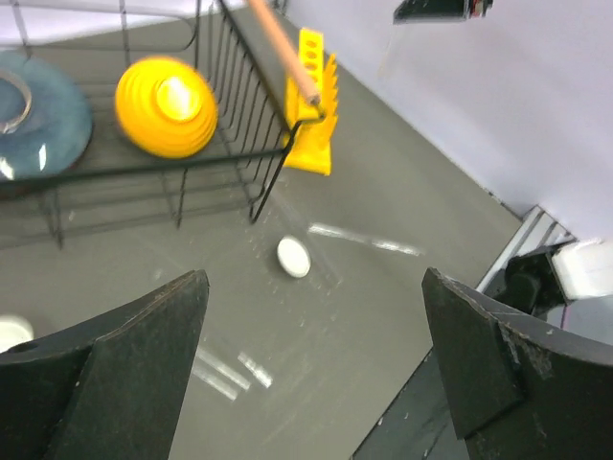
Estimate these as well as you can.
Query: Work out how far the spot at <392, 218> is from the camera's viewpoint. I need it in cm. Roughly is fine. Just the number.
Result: 58
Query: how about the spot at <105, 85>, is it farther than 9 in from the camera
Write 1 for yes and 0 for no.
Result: 1
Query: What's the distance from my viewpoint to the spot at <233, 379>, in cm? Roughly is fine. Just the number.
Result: 39
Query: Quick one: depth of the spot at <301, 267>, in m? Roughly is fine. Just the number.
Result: 0.48
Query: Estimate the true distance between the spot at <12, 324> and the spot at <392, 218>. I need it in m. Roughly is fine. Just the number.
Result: 0.48
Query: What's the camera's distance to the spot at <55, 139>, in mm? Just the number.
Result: 426
